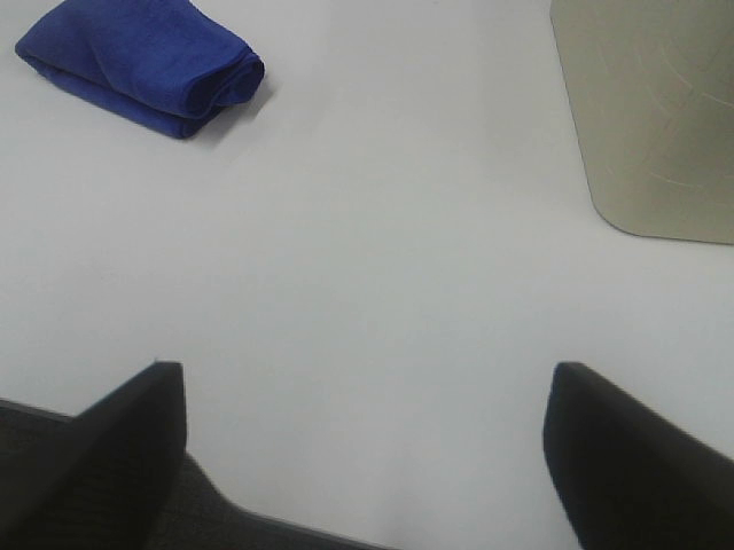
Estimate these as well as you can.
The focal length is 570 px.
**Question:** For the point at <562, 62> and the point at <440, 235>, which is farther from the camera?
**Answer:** The point at <562, 62>

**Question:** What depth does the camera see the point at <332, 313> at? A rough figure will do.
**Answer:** 14 inches

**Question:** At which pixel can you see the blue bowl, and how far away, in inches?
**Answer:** I don't see a blue bowl.

